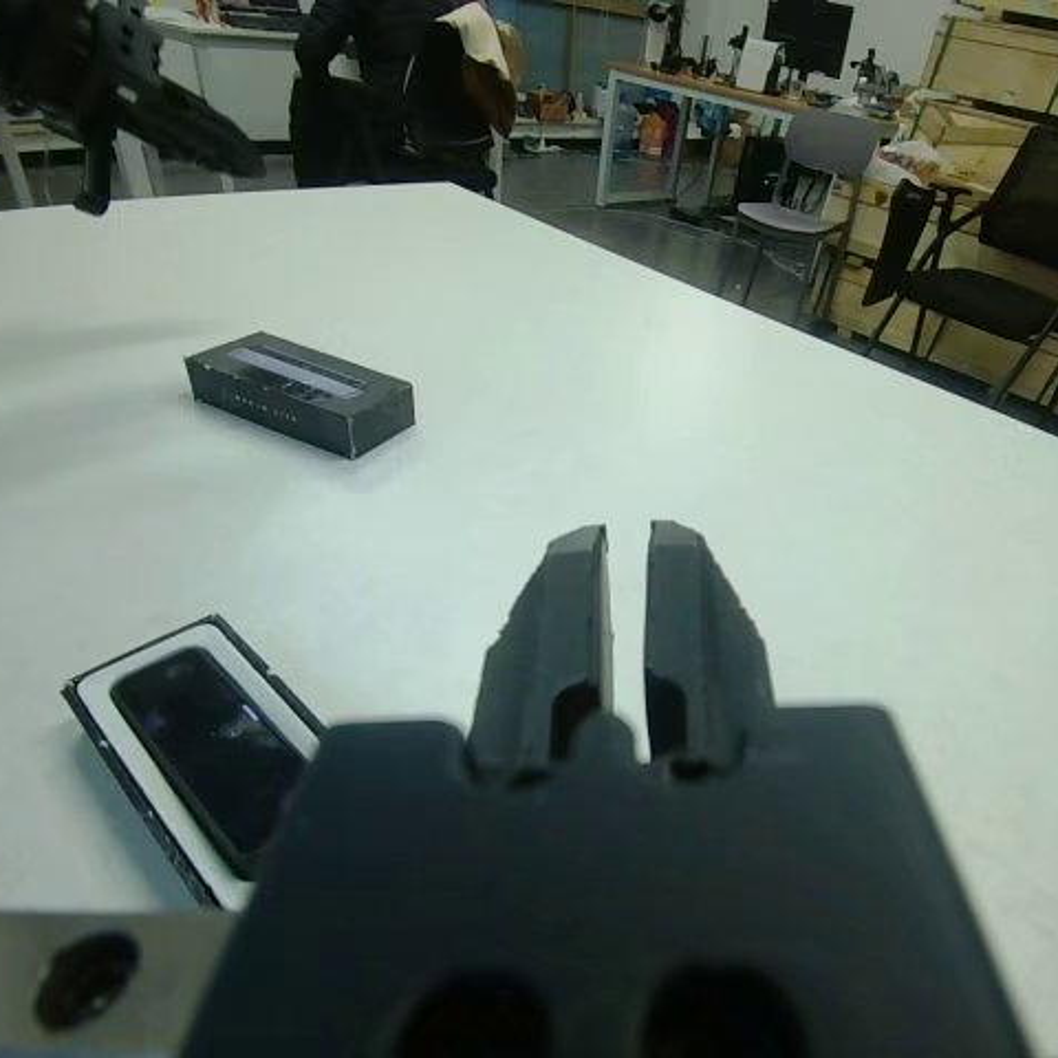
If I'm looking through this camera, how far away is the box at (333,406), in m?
0.350 meters.

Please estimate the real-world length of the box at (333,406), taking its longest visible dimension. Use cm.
12.7 centimeters.

